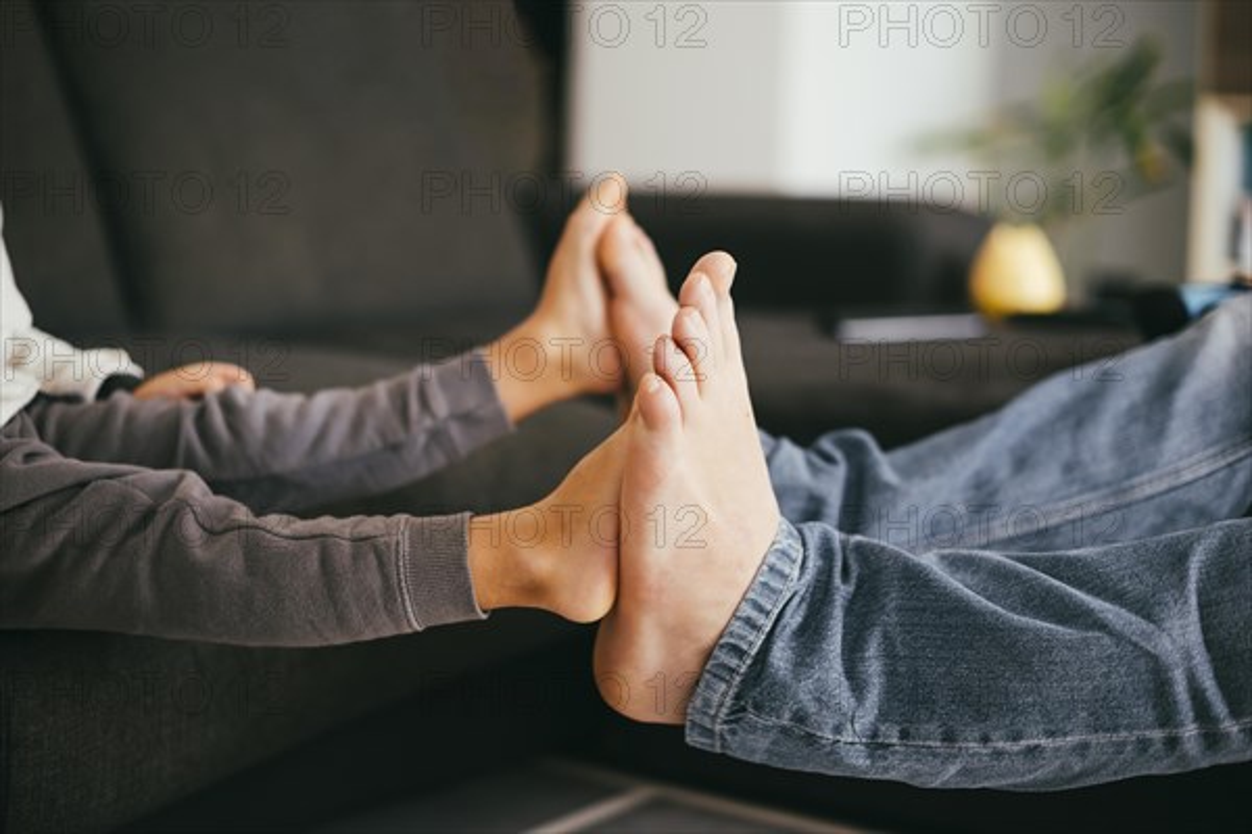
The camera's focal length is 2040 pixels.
Looking through the camera, the jeans cuff at 743,639 is about 1.1 metres away.
Pixel 384,482 has a depth from the camera of 1.3 metres.
Weighing the yellow object against pixel 51,270 for camera distance, the nearer is pixel 51,270.
In camera coordinates, pixel 633,322 has a depth of 1.4 metres.
The range from the camera to pixel 1234,90 is 3.3 metres.
